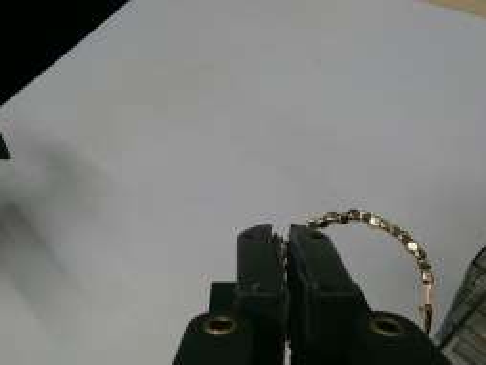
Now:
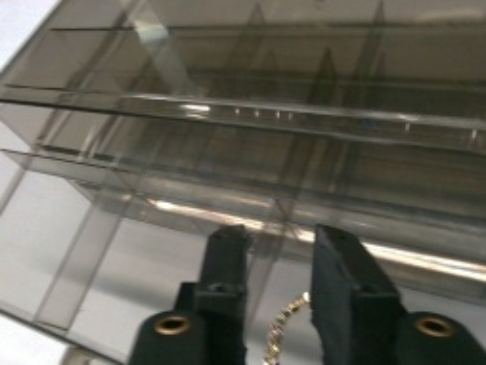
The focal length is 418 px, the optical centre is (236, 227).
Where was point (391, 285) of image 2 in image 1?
on the gripper
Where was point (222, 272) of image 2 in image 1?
on the gripper
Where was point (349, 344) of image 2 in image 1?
on the gripper
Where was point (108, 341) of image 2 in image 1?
out of view
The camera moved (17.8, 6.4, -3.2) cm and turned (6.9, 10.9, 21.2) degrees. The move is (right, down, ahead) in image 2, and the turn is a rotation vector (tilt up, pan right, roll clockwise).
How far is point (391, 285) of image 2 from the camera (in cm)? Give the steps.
Match in image 1: it moves with the camera, so can't triangulate
Depth ≈ 7.6 cm
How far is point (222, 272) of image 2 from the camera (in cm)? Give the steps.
Match in image 1: it moves with the camera, so can't triangulate
Depth ≈ 8.3 cm
